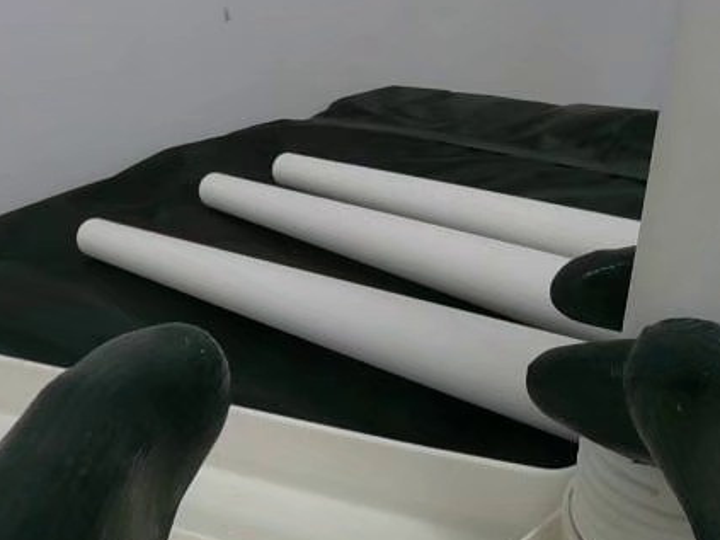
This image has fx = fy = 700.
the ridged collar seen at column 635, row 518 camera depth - 7in
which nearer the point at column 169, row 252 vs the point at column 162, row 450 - the point at column 162, row 450
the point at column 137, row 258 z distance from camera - 18in
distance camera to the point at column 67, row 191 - 23in
